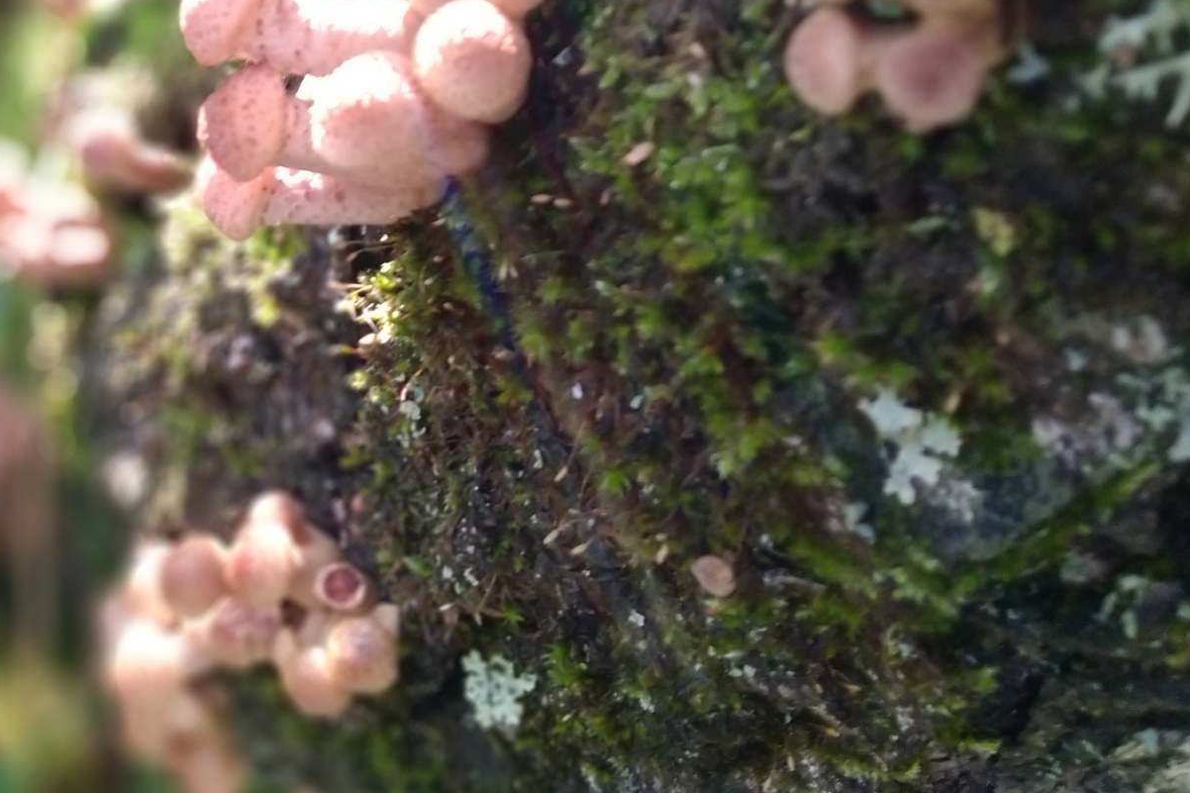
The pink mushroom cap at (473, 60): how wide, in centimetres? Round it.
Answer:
2
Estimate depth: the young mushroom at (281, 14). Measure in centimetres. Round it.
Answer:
42
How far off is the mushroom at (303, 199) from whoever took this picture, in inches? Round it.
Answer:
17
